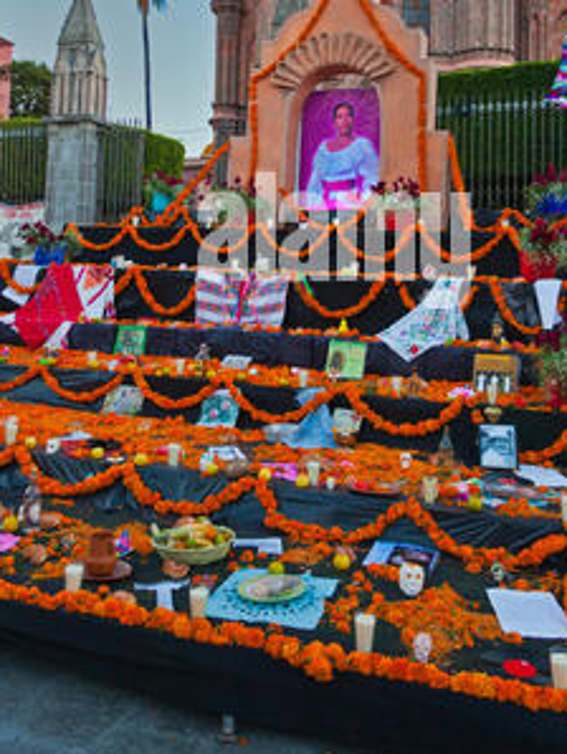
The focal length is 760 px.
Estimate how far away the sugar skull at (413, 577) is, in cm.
467.6
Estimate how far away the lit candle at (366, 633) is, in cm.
381.1
